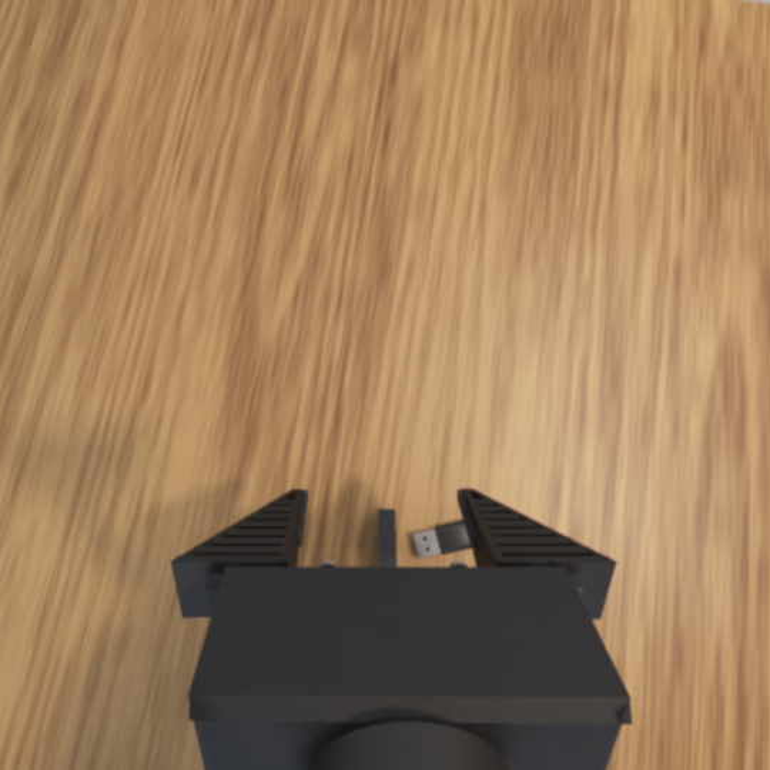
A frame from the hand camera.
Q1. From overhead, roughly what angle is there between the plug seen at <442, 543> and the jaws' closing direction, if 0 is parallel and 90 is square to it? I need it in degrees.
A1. 12

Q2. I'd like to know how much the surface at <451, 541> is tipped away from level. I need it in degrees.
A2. 2

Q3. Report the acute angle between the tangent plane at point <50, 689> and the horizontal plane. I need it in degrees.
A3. 0

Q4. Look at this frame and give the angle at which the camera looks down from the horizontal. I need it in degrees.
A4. 78

